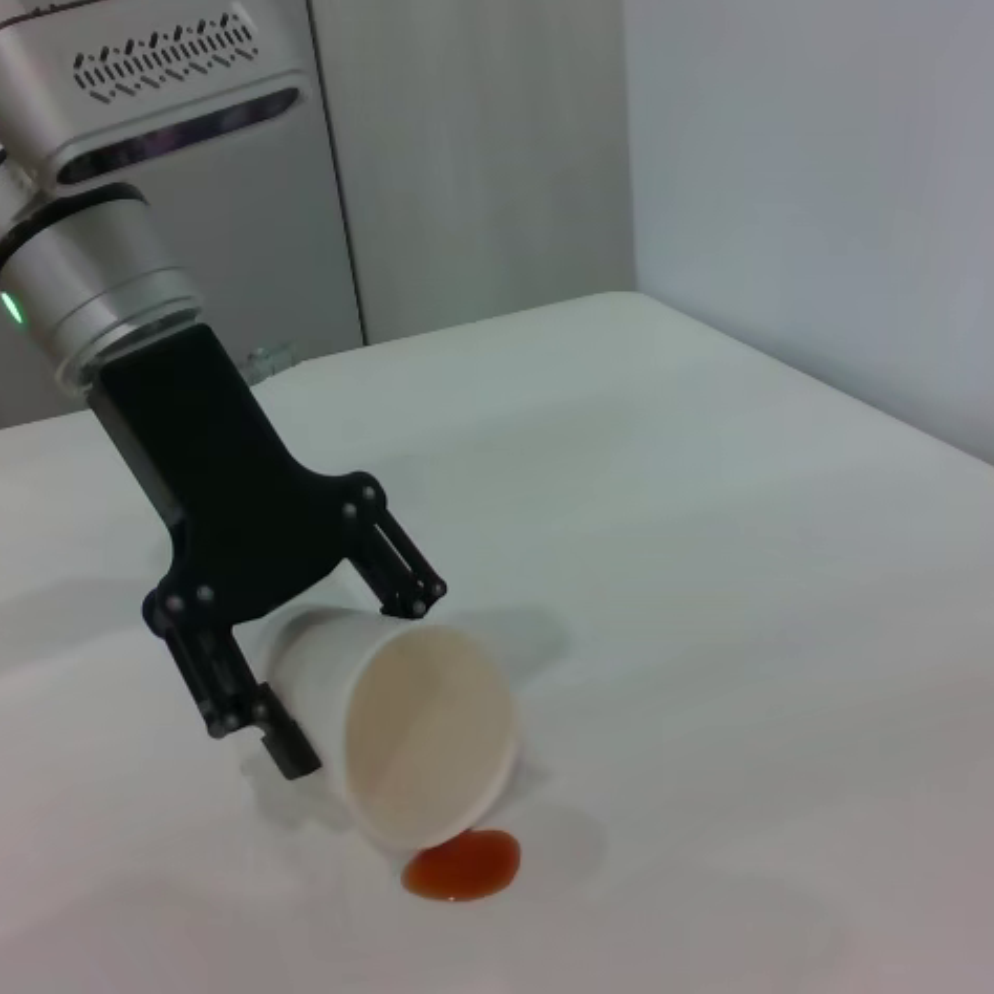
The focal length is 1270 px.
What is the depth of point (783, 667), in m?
0.50
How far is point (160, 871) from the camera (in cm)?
42.9
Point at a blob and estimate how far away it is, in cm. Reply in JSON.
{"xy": [460, 865], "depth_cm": 41.8}
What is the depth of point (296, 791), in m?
0.46
